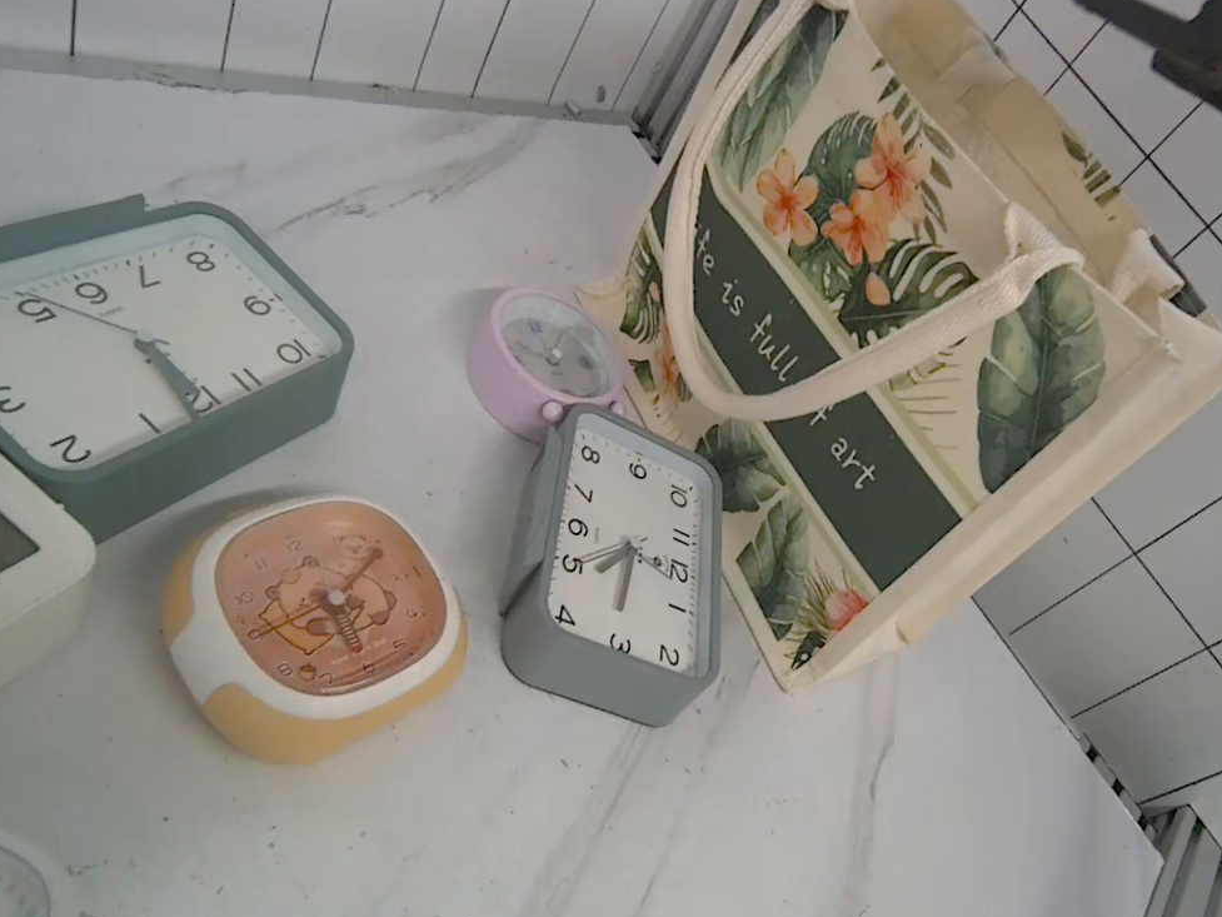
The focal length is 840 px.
If the two objects switched spots, which would shift right in the camera's view, the small lilac round clock @ 540,354 or the grey square analogue alarm clock @ 115,333? -> The grey square analogue alarm clock
If this photo were mirrored horizontally, which would appear on the left, the grey square analogue alarm clock @ 115,333 or the small lilac round clock @ 540,354? -> The small lilac round clock
